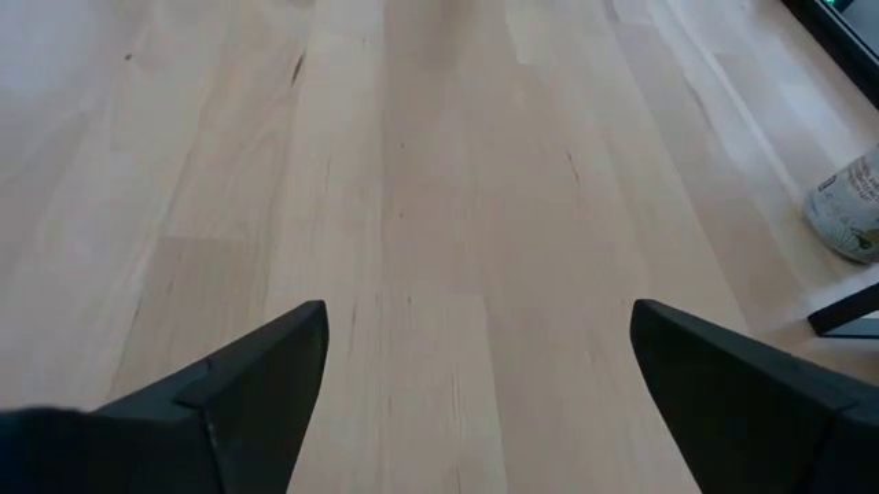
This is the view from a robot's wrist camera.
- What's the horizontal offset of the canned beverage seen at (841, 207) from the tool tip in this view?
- Right: 22.8 centimeters
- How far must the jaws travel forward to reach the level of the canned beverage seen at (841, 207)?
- 15.7 centimeters
